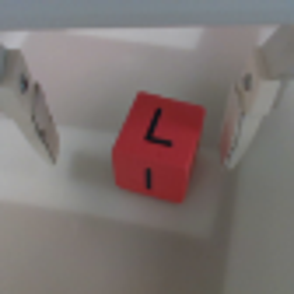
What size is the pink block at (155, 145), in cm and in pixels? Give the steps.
Physical span ≈ 4.6 cm
Opposite edges: (143, 194), (167, 99)
Span in pixels = √((167 − 143)² + (194 − 99)²) = 98 px
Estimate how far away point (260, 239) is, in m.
0.171
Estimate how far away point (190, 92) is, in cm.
21.2
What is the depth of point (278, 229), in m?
0.174
